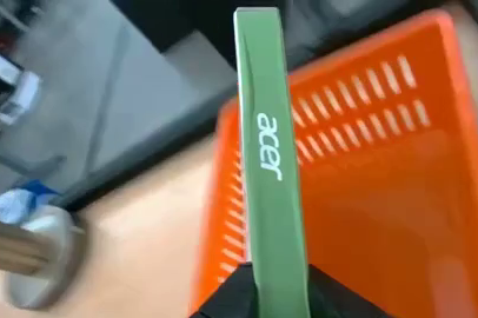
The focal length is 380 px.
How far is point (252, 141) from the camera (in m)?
0.105
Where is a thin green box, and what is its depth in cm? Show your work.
Location: (271, 177)
Opposite edges: (245, 190), (299, 187)
Size in the image = √((299 − 245)² + (190 − 187)²) = 54 px
True size ≈ 1.4 cm
Distance = focal length × true size / size in the image = 380 × 1.4 / 54 = 9.9 cm
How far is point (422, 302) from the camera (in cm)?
16.0
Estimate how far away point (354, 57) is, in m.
0.177
